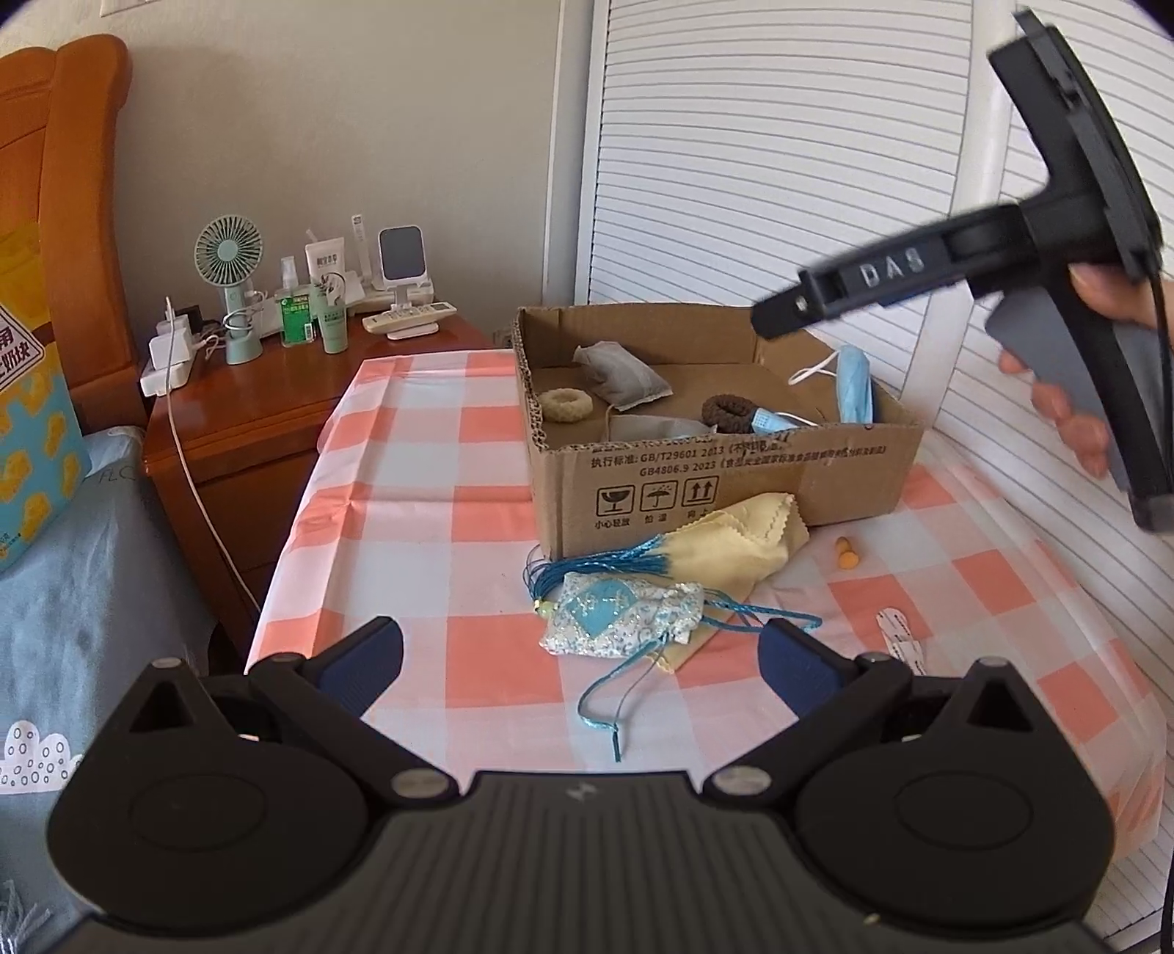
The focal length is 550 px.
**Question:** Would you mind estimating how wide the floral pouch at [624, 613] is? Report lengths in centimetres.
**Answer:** 4.0 centimetres.

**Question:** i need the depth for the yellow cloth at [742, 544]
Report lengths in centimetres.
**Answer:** 29.6 centimetres.

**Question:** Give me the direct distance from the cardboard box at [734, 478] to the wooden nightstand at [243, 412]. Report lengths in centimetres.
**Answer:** 54.8 centimetres.

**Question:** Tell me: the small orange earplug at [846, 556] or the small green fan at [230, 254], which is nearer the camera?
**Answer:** The small orange earplug.

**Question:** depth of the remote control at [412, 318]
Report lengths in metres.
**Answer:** 0.716 metres.

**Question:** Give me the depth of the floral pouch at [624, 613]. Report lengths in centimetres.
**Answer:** 25.4 centimetres.

